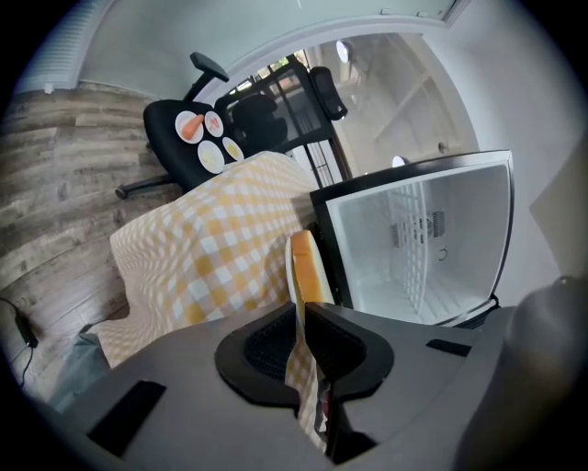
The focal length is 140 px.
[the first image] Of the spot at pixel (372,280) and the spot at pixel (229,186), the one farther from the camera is the spot at pixel (372,280).
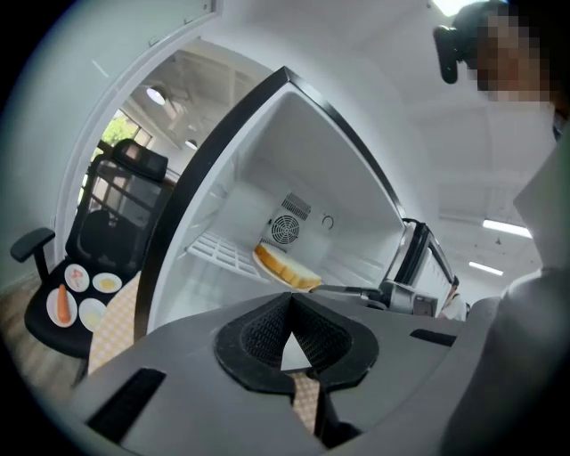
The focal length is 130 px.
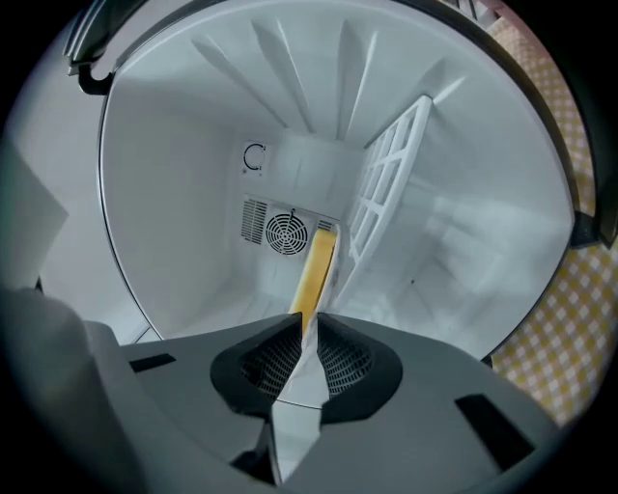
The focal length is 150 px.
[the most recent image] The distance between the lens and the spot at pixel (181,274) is 19.1 centimetres.
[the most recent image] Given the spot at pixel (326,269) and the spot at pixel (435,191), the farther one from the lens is the spot at pixel (435,191).
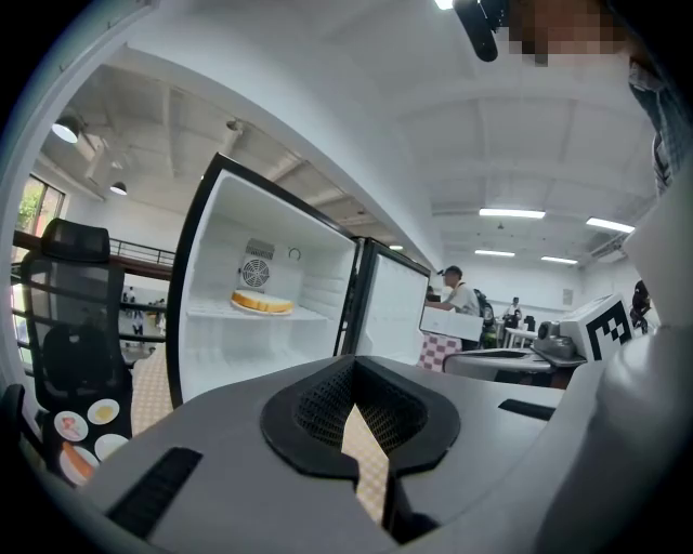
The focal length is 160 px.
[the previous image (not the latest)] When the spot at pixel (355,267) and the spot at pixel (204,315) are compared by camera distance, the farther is the spot at pixel (204,315).
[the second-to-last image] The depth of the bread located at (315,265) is 12.3 centimetres.
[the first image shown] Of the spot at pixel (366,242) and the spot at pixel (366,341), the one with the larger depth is the spot at pixel (366,242).
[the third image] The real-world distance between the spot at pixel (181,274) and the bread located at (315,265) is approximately 22.8 centimetres.
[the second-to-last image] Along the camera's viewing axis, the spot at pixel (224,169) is 21.9 centimetres out.
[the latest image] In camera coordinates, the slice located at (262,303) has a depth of 33.2 centimetres.
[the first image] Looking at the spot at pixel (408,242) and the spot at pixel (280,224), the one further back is the spot at pixel (408,242).
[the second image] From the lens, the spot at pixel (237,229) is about 32.3 centimetres away.
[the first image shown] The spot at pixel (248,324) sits 6.7 centimetres from the camera.
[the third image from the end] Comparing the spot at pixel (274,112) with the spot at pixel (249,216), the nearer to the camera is the spot at pixel (274,112).
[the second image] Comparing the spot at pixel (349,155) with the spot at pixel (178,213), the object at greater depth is the spot at pixel (349,155).
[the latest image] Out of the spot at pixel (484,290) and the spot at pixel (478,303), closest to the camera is the spot at pixel (478,303).
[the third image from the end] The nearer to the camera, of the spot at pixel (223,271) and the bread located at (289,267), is the bread located at (289,267).
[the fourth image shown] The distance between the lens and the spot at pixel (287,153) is 271.9 centimetres.
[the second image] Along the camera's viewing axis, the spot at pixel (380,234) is 31.2 centimetres out.
